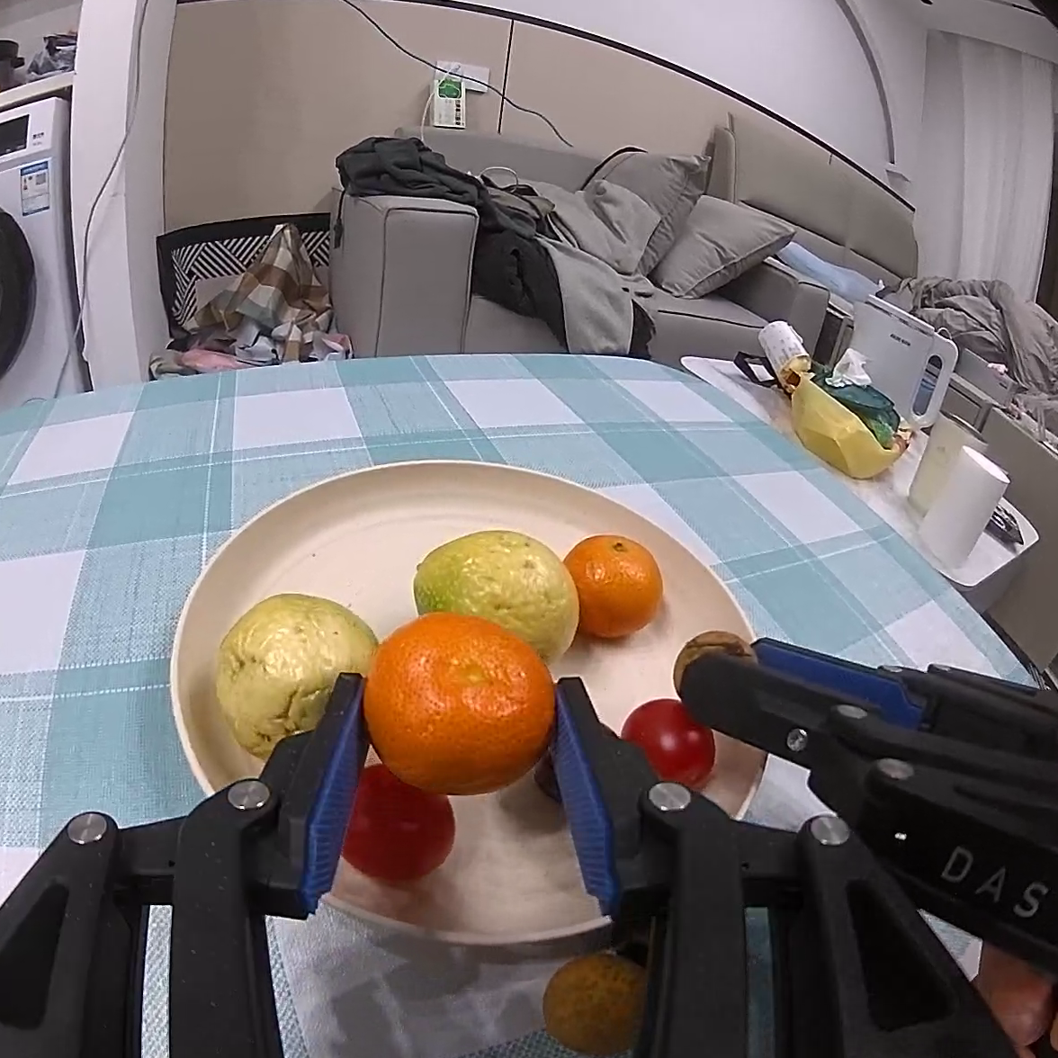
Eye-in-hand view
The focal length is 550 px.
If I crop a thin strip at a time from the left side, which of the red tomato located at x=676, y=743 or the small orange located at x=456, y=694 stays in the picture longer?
the red tomato
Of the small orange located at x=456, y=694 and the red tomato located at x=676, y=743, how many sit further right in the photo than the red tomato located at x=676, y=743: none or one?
none
